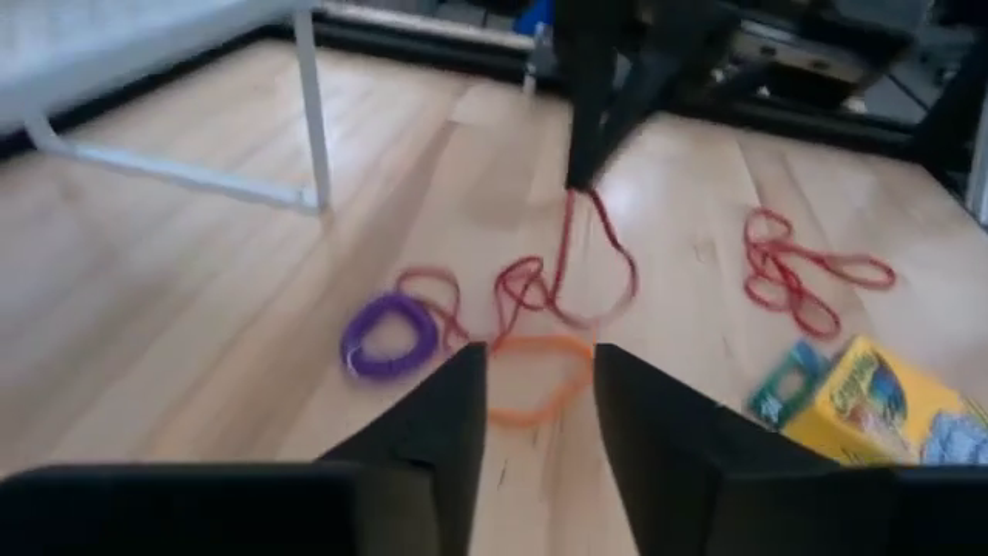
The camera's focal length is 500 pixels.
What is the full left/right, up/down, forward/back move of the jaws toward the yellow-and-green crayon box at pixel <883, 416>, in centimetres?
16.2 to the right; 7.6 down; 9.2 forward
